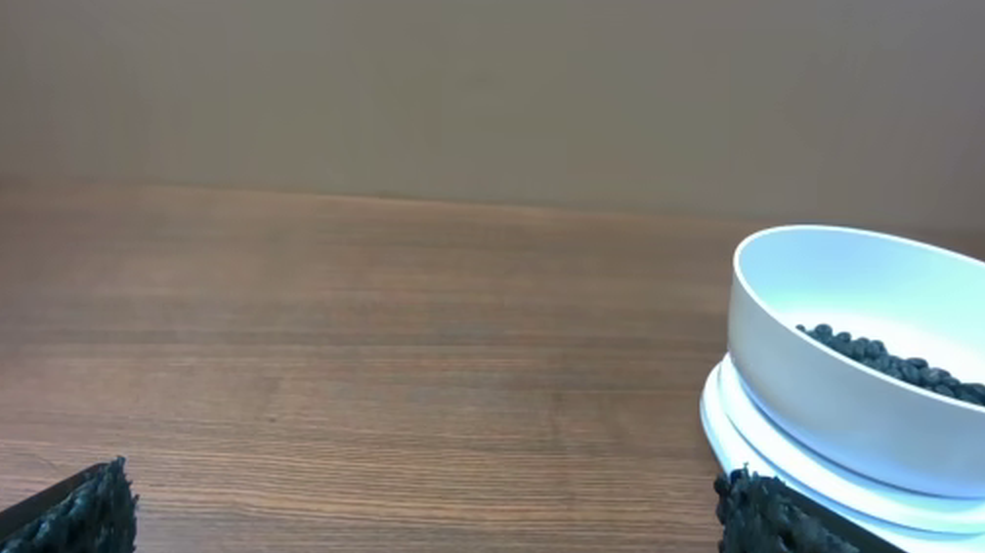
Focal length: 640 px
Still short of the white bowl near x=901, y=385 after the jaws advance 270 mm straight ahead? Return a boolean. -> False
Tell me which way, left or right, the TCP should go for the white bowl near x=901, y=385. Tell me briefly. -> I'm going with right.
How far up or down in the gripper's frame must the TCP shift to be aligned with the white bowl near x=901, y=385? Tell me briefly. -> It's 69 mm down.
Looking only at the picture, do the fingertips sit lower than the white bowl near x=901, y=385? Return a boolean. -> True.
